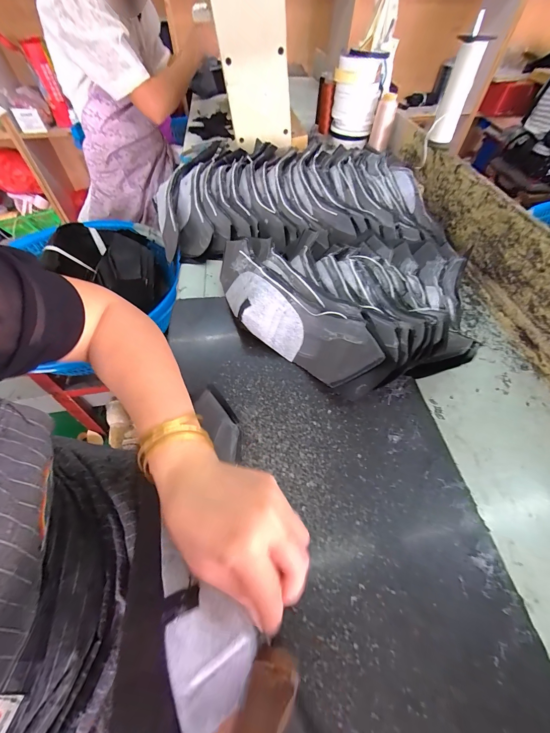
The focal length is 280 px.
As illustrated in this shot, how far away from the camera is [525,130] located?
128.0 cm

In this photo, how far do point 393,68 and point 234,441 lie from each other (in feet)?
6.402

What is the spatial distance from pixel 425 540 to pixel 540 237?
428 millimetres

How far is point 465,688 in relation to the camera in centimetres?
19.0

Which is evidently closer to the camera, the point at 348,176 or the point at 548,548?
the point at 548,548

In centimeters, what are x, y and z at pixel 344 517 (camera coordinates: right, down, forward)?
(6.1, 13.3, 24.9)

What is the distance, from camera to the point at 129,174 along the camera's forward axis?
921 mm

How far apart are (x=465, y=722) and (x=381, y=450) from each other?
177 millimetres

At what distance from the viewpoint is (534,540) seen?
0.882 feet

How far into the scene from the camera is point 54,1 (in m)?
0.652

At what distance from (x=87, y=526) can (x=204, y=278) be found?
38.7 centimetres

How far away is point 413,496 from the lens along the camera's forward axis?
0.852ft

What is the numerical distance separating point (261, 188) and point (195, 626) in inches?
24.26

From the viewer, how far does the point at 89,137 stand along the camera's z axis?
2.885 feet

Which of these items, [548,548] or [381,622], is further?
[548,548]

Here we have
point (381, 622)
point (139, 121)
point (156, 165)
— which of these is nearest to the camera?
point (381, 622)

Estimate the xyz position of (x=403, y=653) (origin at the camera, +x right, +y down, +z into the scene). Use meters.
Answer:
(0.091, 0.202, 0.199)

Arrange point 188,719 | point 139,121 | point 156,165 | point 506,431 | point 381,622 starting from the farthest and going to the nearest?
point 156,165 → point 139,121 → point 506,431 → point 381,622 → point 188,719

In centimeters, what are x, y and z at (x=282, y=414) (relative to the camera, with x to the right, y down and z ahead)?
(0.8, 5.2, 30.6)

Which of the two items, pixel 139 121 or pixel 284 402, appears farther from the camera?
pixel 139 121

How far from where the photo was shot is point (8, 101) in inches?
51.72

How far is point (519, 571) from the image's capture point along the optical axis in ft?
0.838

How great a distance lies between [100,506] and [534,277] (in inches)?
25.31
